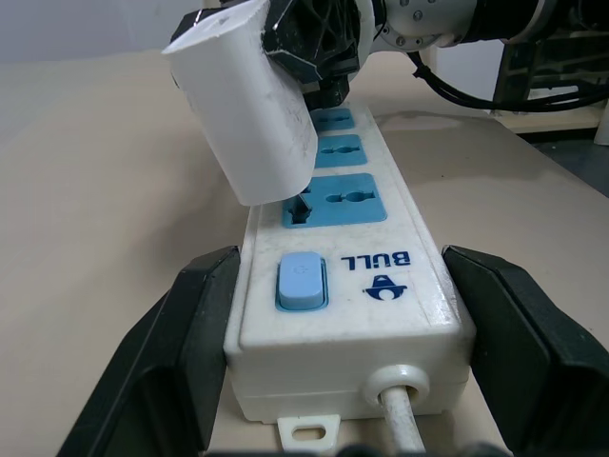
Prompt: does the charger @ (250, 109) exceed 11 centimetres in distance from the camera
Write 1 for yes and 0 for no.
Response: 0

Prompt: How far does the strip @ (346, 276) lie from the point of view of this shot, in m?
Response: 0.096 metres or so.

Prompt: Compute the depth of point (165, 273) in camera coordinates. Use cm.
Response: 15.4 centimetres.

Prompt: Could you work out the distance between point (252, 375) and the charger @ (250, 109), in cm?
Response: Close to 6.1 centimetres.

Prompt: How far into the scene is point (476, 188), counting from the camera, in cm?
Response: Around 19.7 centimetres.

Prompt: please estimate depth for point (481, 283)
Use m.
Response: 0.081 metres from the camera.

